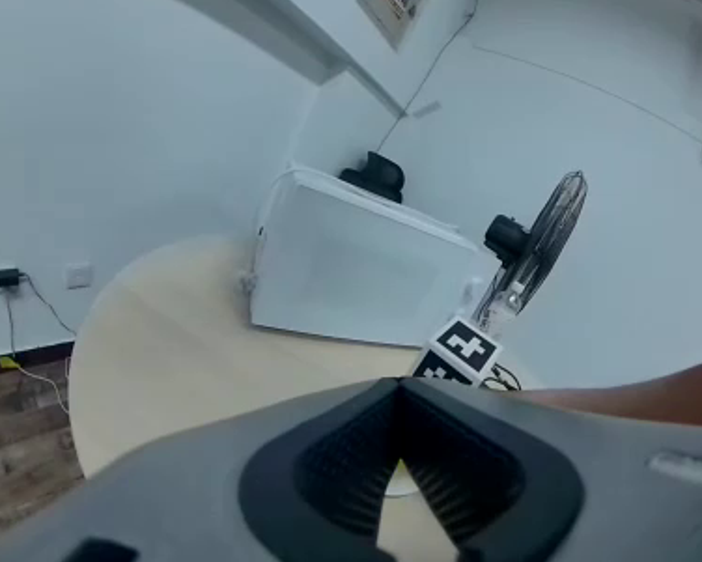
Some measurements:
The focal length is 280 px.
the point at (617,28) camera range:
83.8 cm
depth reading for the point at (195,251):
61.2 cm
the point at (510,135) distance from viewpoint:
135.4 cm
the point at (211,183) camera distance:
107.0 cm
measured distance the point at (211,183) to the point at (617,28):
247.1 cm
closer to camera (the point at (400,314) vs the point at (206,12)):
The point at (400,314)
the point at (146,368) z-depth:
32.1 cm
